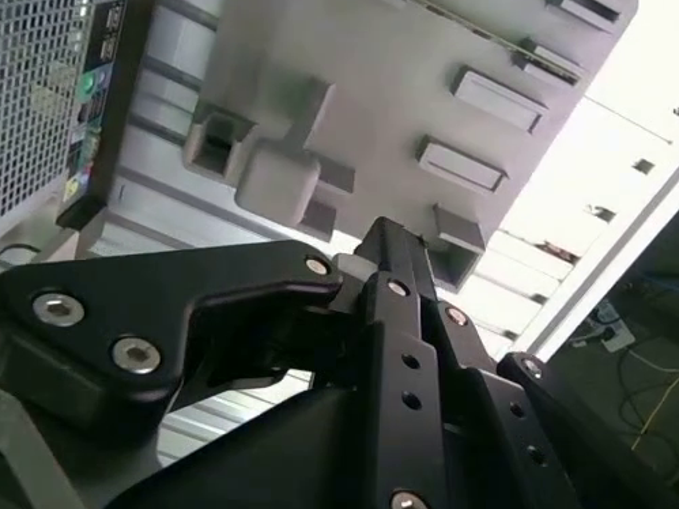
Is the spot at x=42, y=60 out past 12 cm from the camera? yes
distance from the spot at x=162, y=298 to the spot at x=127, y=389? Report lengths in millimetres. Roughly 21 mm in a straight line.
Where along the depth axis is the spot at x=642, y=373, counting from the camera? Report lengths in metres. Close to 1.413 m.
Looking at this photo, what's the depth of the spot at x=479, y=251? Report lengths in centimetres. I'd estimate 34.0 cm.
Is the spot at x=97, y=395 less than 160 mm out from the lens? yes
